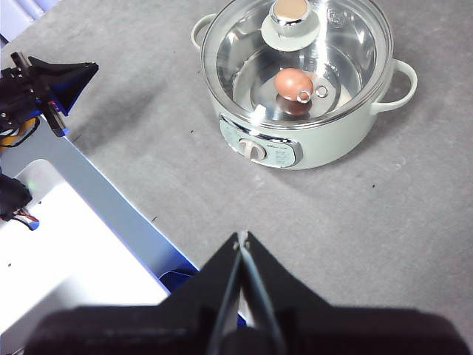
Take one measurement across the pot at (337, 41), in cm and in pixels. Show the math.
Physical size ≈ 22.5 cm
Edge pixels: (213, 103), (393, 46)
Apparent size = sqrt((393 - 213)^2 + (103 - 46)^2) = 189 px
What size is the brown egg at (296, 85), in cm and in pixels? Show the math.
Physical size ≈ 5.8 cm
Edge pixels: (275, 75), (311, 93)
Apparent size = sqrt((311 - 275)^2 + (93 - 75)^2) = 40 px
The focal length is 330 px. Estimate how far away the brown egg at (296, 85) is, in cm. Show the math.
Distance = focal length * physical size / apparent size = 330 * 5.8 / 40 = 47.9 cm
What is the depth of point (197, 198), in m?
0.52
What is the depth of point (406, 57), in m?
0.55
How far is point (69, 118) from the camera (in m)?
0.61
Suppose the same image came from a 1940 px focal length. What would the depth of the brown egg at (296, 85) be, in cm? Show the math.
Distance = focal length * physical size / apparent size = 1940 * 5.8 / 40 = 281.3 cm
